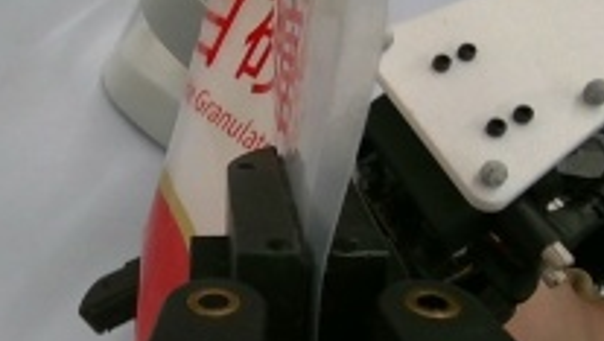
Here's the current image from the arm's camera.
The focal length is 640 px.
the depth at pixel (91, 59)? (in cm) Format: JSON
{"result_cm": 32.3}
how far pixel (91, 59) from pixel (430, 269)
(in cm) Format: JSON
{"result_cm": 22.0}
Depth estimate for pixel (62, 284), please. (in cm) Format: JSON
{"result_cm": 27.1}
Am I right that pixel (430, 269) is closer to the camera than pixel (106, 83), or not? Format: JSON
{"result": true}
What's the spatial distance between pixel (570, 187) and pixel (13, 94)? (in cm) Format: JSON
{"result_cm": 24.6}
Does pixel (13, 94) or pixel (570, 187) sit farther from the camera? Format: JSON
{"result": "pixel (13, 94)"}
What's the range from the camera to pixel (141, 94)? (in cm) Format: JSON
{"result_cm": 29.7}
